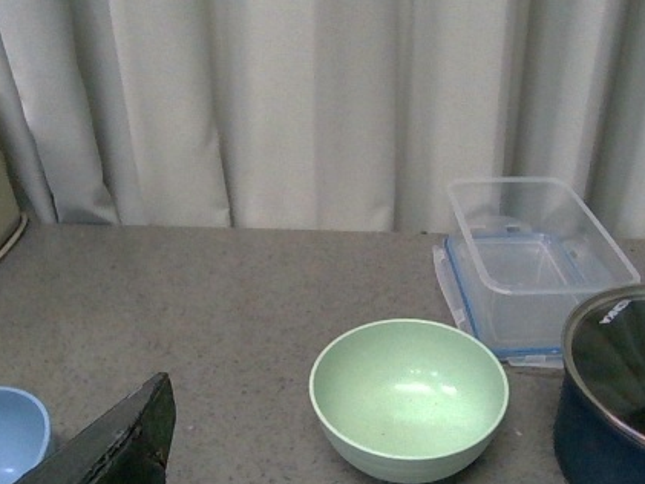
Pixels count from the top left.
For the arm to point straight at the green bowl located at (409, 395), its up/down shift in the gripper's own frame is 0.256 m down.
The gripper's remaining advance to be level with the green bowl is 0.269 m.
